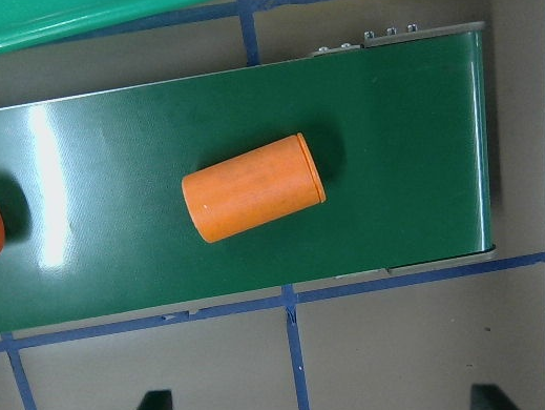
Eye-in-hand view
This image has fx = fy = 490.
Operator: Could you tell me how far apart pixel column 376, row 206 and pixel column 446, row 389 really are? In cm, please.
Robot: 22.8
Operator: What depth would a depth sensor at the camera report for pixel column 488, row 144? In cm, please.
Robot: 39.8
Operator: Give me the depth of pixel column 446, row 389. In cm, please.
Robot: 45.1
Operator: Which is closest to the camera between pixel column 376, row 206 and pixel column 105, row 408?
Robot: pixel column 376, row 206
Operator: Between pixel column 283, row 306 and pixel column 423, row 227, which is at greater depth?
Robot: pixel column 283, row 306
